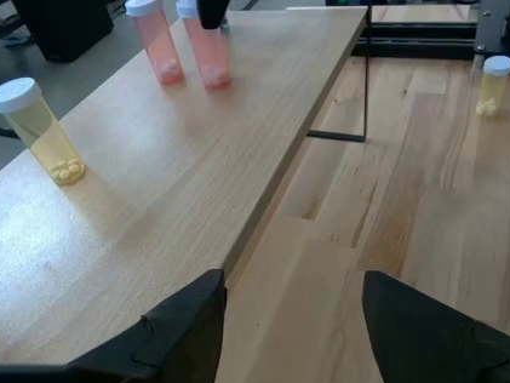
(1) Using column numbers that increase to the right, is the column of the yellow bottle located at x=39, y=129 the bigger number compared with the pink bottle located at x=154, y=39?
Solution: No
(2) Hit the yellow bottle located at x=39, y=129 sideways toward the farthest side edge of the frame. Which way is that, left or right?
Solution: Right
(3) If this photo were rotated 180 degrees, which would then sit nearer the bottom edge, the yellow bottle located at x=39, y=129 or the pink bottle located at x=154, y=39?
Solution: The pink bottle
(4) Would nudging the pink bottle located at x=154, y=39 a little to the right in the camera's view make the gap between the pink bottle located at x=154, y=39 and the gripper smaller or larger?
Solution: Smaller
